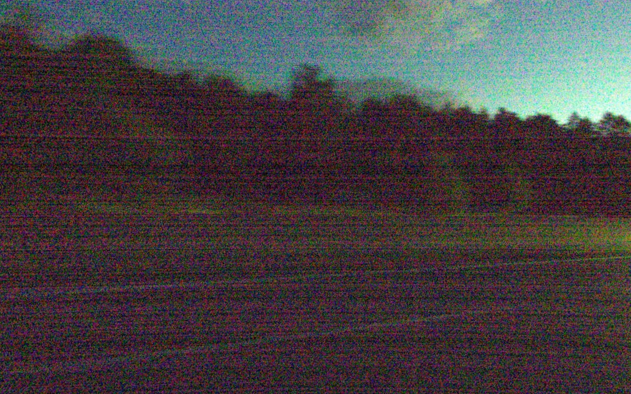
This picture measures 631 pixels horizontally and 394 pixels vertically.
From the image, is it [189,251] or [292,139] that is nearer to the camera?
[189,251]

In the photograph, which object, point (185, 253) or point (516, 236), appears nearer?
point (185, 253)

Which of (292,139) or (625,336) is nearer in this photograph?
(625,336)

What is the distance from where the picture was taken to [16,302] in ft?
22.7

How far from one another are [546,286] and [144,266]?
765 centimetres

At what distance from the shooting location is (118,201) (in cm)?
3166

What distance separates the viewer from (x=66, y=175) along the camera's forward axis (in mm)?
28804

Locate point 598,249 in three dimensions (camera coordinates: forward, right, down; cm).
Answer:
(1570, 969, 171)

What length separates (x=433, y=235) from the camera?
12.7 m

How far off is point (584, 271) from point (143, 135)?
25.6m

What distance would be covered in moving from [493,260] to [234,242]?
6924mm

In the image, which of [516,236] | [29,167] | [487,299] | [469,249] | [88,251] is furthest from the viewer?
[29,167]

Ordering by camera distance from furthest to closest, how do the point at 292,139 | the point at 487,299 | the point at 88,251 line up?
the point at 292,139 > the point at 88,251 > the point at 487,299

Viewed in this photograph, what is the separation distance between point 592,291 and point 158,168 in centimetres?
2824

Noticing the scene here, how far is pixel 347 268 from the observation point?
1065 centimetres

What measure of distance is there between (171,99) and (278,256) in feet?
170

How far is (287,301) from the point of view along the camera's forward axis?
7141 millimetres

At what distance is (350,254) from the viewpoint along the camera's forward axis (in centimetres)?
1135

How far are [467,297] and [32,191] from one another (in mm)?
27098

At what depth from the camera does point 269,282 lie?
28.5 ft

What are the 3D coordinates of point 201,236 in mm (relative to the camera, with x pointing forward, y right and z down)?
(9872, -2308, 778)

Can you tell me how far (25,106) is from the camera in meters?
27.6

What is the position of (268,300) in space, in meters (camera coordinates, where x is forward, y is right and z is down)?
(7.13, -0.68, 1.48)
